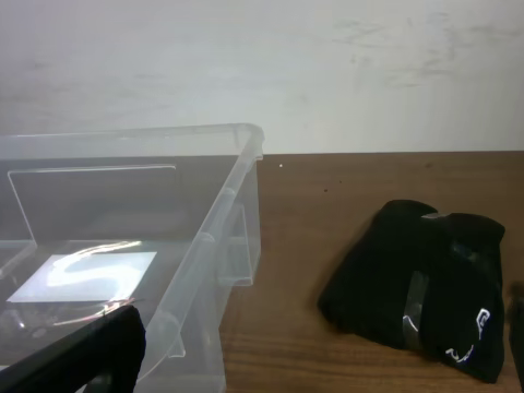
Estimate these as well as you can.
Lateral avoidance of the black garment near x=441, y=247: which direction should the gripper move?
Left
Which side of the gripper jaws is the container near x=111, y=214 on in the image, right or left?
Left
